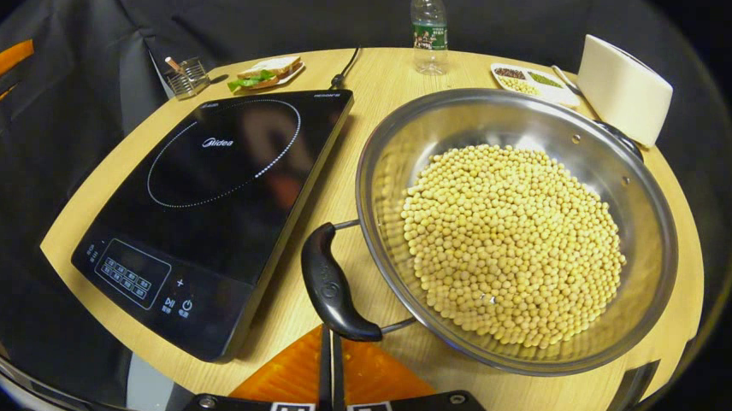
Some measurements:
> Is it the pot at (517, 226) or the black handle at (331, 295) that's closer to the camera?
The black handle.
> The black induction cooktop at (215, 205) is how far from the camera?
Approx. 20.9 cm.
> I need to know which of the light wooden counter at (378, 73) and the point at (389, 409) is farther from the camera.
The light wooden counter at (378, 73).
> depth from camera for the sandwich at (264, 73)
Approx. 42.7 cm.
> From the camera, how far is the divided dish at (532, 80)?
Approx. 39.0 cm.
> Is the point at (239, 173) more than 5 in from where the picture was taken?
Yes.
